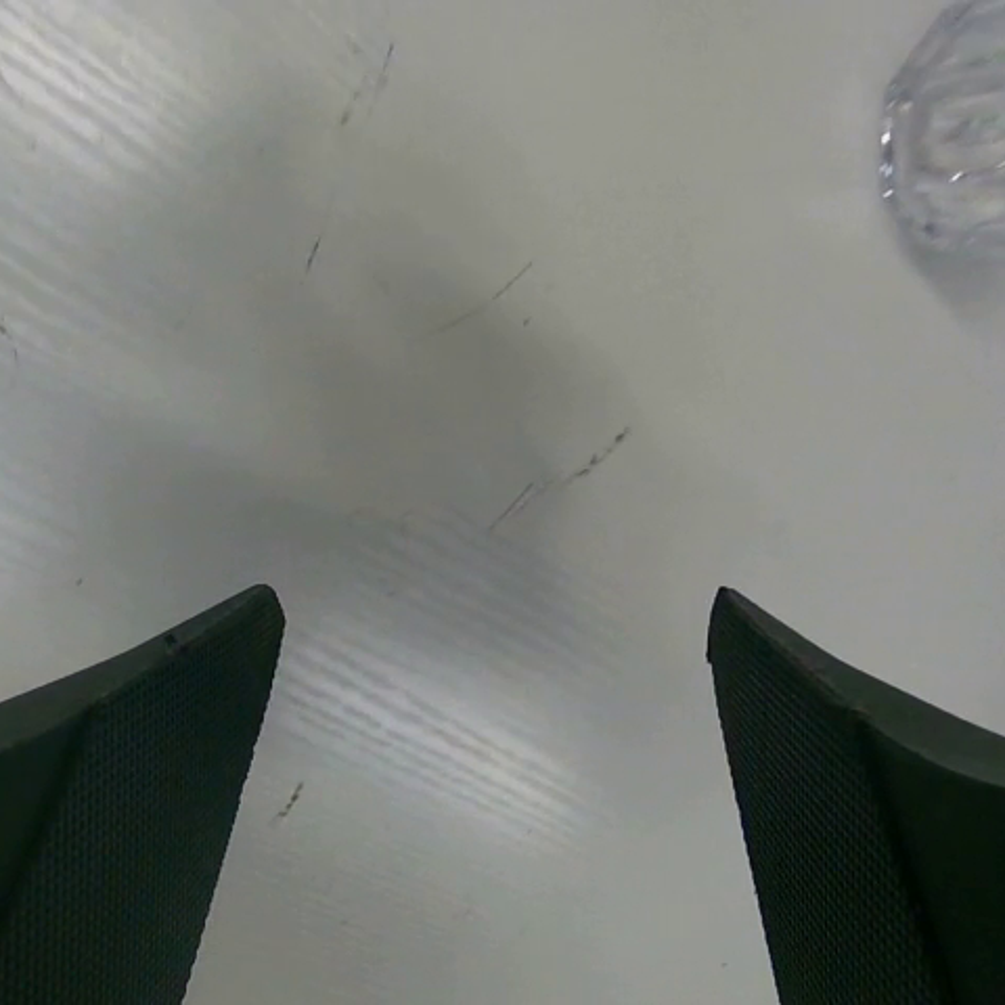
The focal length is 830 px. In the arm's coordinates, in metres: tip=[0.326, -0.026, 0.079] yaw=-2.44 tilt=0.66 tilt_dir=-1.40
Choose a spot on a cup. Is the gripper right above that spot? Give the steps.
Cup: pixel (985, 126)
Where the gripper would land: (403, 494)
Gap right in the image ≈ 0.170 m
Gap up in the image ≈ 0.094 m
Image right, in the arm's axes = (cos(yaw), sin(yaw)) = (cos(-2.44), sin(-2.44)) = (-0.764, -0.645)
Image up, in the arm's axes = (-sin(yaw), cos(yaw)) = (0.645, -0.764)
Move = gap right * image right + gap up * image up = 0.170 * (-0.764, -0.645) + 0.094 * (0.645, -0.764) = (-0.069, -0.181) m
Target = tip + move = (0.326, -0.026) + (-0.069, -0.181) = (0.257, -0.207) m
Distance to move = sqrt((-0.069)^2 + (-0.181)^2) = 0.194 m
Lined up (within 0.02 m)? 0.194 >= 0.02, so no
